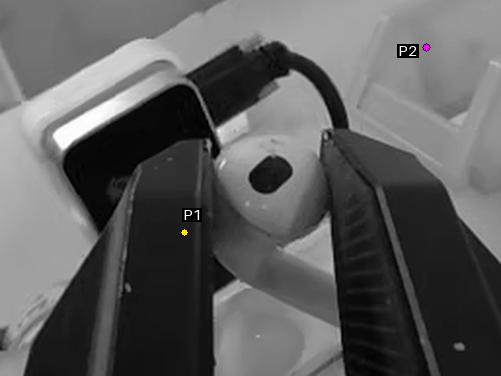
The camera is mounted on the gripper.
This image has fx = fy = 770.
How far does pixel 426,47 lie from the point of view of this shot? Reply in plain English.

Measured from the camera, pixel 426,47 is 19 in away.

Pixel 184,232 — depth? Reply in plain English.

From the viewpoint of this photo, pixel 184,232 is 3 in away.

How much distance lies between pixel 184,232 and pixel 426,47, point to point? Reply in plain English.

The straight-line distance between pixel 184,232 and pixel 426,47 is 17 in.

